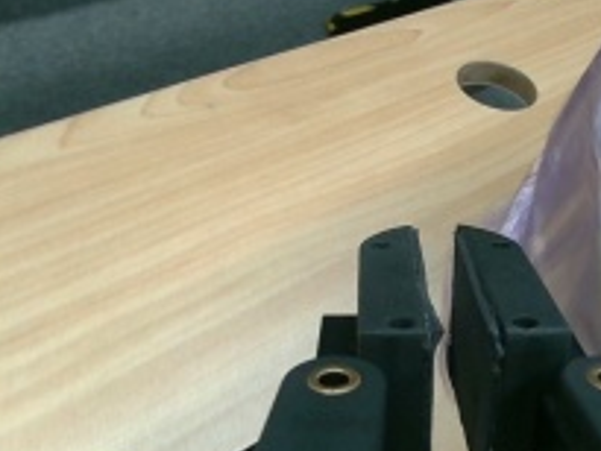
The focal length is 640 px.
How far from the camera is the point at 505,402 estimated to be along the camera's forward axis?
7.7cm

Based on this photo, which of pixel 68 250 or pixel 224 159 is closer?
pixel 68 250

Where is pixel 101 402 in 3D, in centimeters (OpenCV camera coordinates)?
(-6.7, 6.1, 22.2)

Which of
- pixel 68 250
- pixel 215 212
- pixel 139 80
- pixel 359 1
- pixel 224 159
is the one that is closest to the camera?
pixel 68 250

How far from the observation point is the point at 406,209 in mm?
298

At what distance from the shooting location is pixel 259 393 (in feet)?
0.744

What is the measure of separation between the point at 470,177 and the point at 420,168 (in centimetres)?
2.6

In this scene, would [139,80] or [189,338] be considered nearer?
[189,338]

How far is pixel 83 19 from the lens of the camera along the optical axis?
1.584 metres

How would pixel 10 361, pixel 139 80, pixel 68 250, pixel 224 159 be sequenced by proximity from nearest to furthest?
pixel 10 361 → pixel 68 250 → pixel 224 159 → pixel 139 80

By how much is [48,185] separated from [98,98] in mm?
1170

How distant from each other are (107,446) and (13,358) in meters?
0.049

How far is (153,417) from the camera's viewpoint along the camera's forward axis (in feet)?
0.717

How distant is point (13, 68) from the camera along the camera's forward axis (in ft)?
4.712

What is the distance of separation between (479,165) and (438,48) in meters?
0.112

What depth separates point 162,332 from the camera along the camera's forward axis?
9.55 inches

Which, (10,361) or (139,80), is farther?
(139,80)

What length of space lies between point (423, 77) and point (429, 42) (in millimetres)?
41

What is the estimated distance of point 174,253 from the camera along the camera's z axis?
27.0cm

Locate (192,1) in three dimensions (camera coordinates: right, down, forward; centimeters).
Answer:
(-26.3, -55.9, 168.4)

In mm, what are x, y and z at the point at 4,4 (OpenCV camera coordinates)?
(-672, -505, 1596)

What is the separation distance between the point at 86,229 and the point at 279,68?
0.498ft

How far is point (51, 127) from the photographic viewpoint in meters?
0.319
